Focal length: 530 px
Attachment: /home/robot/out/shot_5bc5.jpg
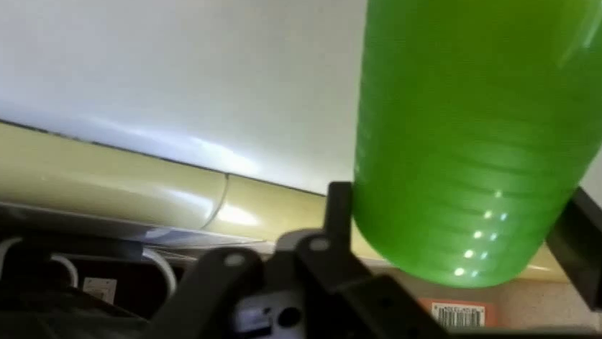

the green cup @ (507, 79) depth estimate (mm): 87
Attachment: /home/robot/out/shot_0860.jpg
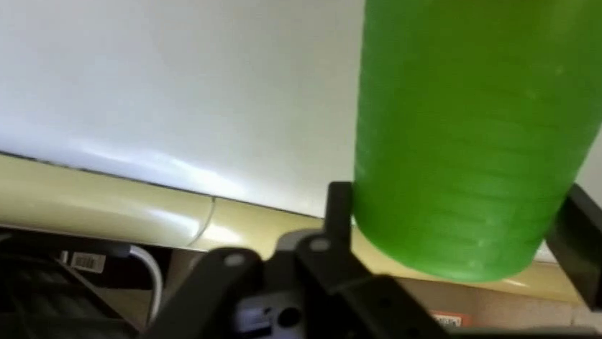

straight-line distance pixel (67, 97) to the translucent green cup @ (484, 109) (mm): 122
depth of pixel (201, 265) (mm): 116
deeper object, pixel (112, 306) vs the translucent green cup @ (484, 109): pixel (112, 306)
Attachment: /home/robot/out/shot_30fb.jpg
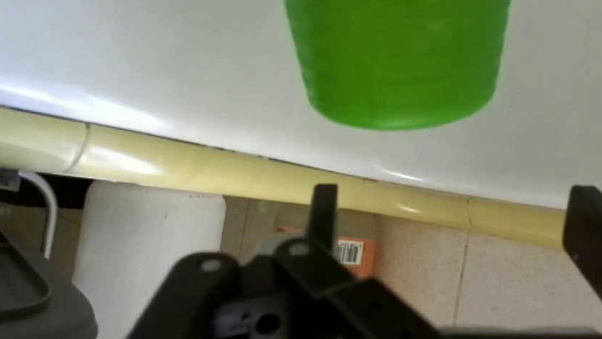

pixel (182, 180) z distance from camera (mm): 236
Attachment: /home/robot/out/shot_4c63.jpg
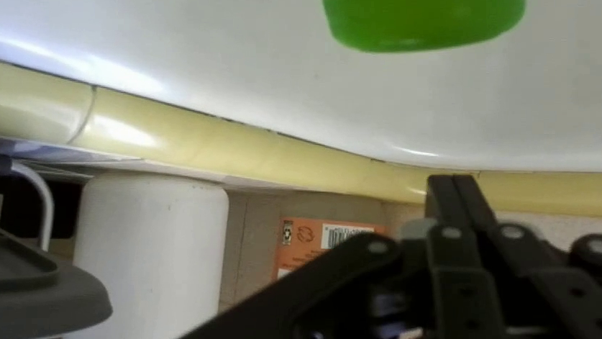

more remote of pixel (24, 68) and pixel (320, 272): pixel (24, 68)
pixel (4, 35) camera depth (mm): 164
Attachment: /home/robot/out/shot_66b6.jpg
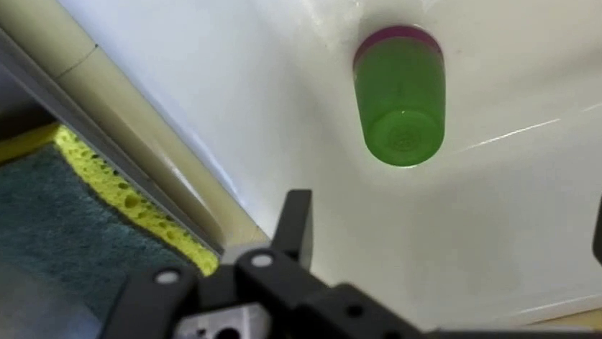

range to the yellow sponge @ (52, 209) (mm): 230
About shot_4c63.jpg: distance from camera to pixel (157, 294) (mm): 282
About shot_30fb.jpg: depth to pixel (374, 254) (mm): 339
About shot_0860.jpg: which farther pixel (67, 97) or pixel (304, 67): pixel (304, 67)
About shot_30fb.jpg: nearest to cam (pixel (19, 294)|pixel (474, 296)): pixel (19, 294)
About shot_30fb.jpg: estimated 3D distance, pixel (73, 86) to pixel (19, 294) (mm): 77
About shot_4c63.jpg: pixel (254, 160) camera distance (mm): 244
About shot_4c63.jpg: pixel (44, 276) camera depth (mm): 169
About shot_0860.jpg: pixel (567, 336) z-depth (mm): 92
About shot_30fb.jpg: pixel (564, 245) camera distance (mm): 158
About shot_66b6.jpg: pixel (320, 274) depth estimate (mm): 385
